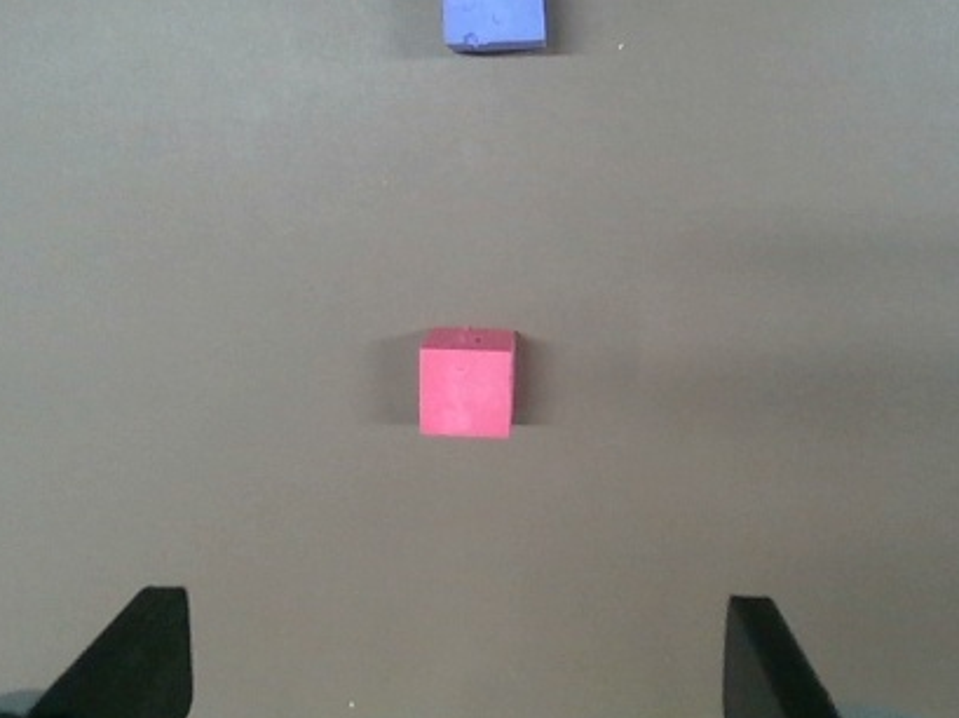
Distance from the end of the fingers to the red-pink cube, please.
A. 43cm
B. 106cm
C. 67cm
A
